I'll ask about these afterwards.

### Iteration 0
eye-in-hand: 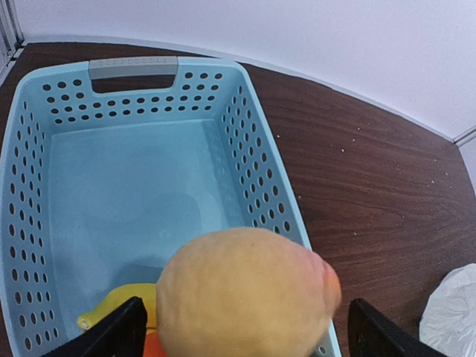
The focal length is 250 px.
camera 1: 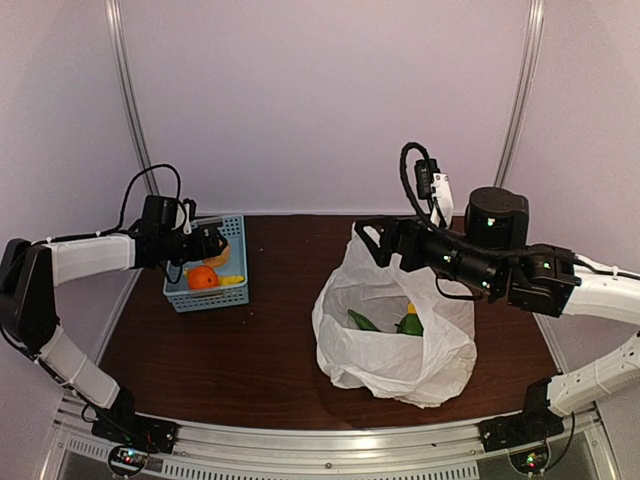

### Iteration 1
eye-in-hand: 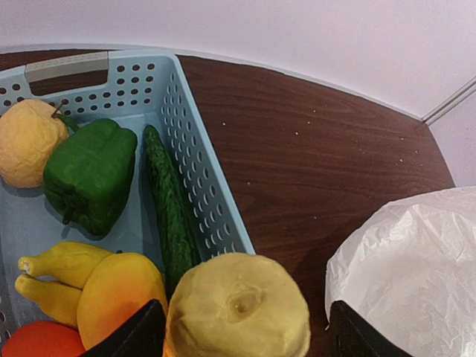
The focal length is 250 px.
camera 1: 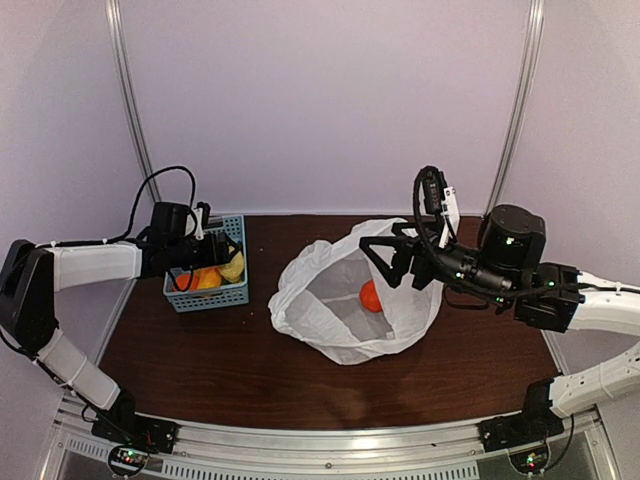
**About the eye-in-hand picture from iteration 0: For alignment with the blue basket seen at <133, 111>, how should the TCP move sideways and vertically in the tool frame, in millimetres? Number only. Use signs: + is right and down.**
(-116, -60)

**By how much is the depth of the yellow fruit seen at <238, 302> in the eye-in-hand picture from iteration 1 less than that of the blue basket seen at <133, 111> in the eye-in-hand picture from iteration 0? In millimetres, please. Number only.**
143

